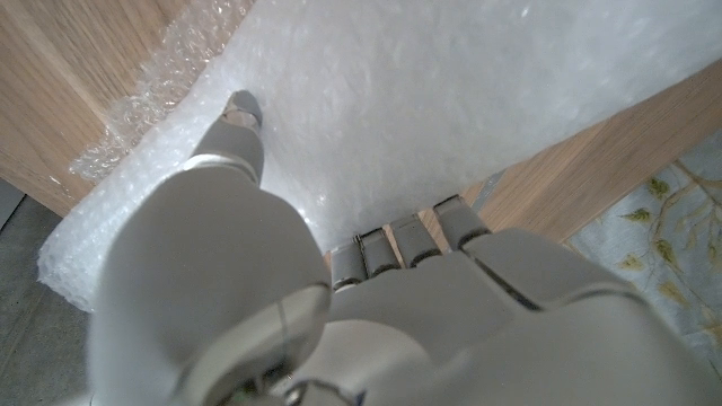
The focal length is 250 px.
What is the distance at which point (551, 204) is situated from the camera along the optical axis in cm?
37.6

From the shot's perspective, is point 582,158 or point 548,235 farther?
point 548,235

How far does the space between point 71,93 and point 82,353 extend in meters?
0.933

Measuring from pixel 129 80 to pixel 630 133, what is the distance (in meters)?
0.469

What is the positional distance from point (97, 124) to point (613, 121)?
18.37 inches

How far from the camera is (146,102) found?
16.8 centimetres

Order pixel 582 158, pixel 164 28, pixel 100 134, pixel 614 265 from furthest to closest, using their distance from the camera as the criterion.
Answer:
pixel 614 265, pixel 582 158, pixel 100 134, pixel 164 28

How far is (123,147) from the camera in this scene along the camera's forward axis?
0.196 m

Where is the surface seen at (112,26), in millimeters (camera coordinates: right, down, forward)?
(-139, -96, 144)

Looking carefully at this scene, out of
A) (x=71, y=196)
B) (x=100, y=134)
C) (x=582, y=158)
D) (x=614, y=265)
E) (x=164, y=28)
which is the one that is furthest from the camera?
(x=614, y=265)

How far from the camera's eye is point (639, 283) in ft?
1.297

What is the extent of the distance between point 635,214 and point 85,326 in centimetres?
134.8

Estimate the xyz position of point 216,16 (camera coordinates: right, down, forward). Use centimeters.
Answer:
(-7.6, -9.7, 13.7)

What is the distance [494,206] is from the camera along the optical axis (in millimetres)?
357

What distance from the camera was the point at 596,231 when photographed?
1.467 ft

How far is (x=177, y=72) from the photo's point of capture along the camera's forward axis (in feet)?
0.496

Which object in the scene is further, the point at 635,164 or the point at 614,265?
the point at 614,265

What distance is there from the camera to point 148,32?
14.8 centimetres

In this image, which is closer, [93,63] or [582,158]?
[93,63]

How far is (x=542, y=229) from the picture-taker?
17.35 inches

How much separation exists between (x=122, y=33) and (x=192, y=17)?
4.4cm

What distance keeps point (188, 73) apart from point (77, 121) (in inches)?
4.33

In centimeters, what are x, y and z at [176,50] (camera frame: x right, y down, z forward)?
(-10.7, -8.7, 14.9)
